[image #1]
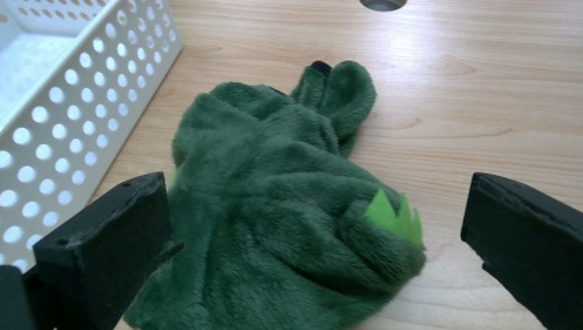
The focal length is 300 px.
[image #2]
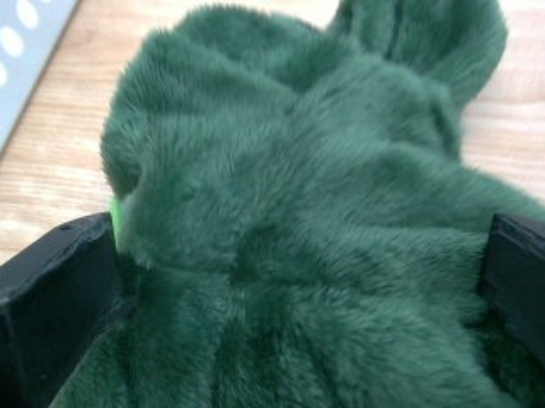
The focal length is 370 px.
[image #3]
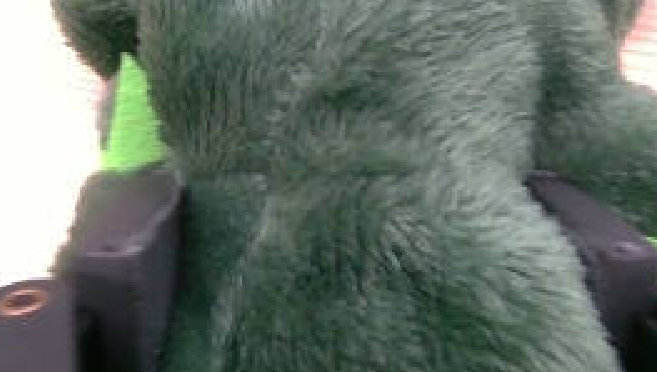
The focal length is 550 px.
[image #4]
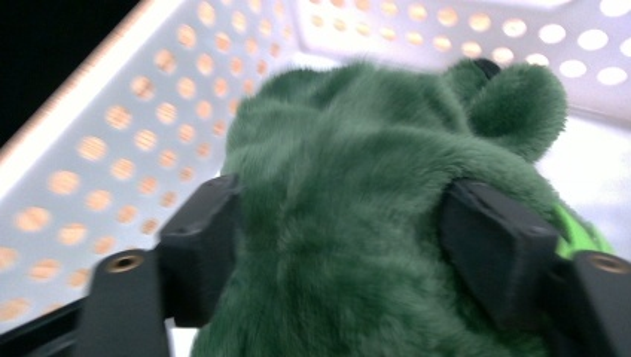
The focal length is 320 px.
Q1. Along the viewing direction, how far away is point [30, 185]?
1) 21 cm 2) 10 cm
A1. 2

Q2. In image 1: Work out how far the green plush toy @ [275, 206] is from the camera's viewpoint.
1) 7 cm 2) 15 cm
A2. 2

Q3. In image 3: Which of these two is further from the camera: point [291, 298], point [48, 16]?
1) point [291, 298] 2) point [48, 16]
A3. 2

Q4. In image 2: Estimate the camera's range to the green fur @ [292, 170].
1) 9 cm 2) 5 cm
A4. 1

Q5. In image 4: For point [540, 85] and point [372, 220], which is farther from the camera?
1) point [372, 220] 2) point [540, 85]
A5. 2

